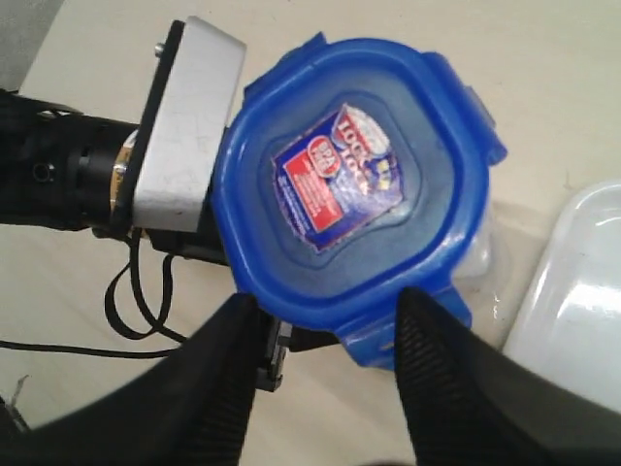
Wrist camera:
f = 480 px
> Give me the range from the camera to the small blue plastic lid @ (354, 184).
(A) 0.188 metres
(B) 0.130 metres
B
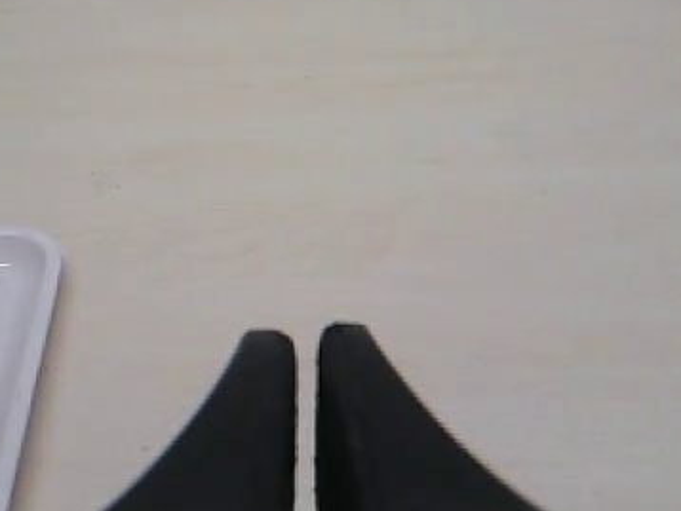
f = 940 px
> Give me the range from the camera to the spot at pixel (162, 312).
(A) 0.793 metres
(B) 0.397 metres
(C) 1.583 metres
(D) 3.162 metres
B
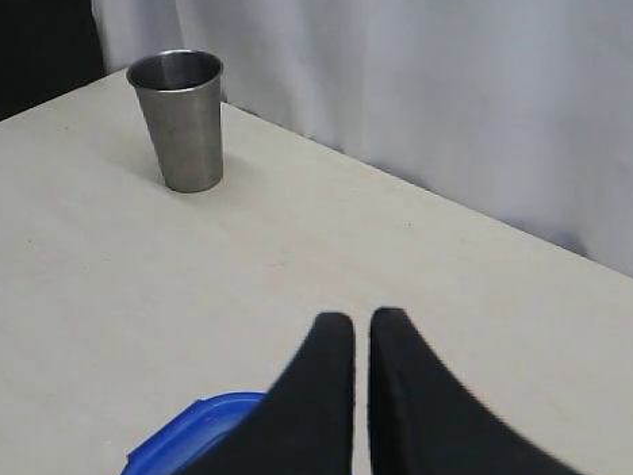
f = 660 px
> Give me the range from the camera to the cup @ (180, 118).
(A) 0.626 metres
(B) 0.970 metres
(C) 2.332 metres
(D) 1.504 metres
A
